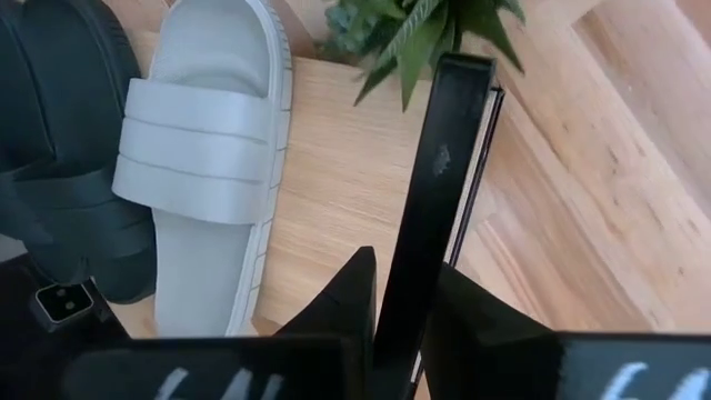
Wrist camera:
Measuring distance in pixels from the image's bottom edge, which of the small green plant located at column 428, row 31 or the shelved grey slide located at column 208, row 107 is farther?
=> The small green plant.
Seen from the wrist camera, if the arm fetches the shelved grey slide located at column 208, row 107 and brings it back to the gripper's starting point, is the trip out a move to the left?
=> Yes.
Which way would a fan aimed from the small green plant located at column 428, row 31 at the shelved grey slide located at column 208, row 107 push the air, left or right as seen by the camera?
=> Left.
